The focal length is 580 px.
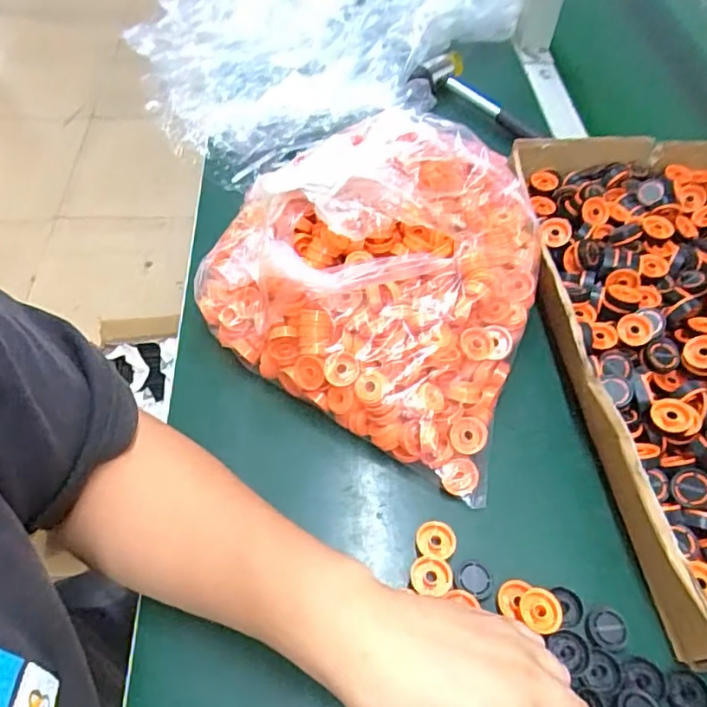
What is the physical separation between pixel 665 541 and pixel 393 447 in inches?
7.07

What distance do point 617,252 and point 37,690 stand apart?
0.485 m

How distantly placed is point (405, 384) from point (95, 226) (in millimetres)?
1567

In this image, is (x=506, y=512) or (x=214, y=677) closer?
(x=214, y=677)

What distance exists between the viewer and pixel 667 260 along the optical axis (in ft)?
1.615

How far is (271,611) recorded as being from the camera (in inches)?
11.54

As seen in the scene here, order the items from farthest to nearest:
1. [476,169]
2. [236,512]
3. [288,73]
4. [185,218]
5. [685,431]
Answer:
[185,218] > [288,73] > [476,169] > [685,431] > [236,512]

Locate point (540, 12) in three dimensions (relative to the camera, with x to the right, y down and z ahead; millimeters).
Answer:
(238, -435, 739)

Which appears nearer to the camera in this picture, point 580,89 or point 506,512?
point 506,512

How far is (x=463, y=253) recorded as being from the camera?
0.423 m

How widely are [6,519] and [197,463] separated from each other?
0.390 feet

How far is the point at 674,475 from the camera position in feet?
1.257

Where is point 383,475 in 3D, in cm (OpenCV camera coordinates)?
(2.2, 8.9, 42.4)

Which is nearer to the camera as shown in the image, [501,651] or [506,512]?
[501,651]

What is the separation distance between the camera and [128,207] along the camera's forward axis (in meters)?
1.704

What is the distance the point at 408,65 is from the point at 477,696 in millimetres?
600

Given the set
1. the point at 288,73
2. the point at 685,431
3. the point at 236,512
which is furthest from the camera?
the point at 288,73

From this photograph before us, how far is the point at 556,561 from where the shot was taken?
0.394 meters

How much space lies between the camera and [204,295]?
46.6cm

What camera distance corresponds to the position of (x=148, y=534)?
0.322m

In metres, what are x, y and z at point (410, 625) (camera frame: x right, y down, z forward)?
(0.028, 0.135, 0.287)

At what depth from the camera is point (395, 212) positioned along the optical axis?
0.430 metres

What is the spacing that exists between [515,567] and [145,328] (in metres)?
1.007
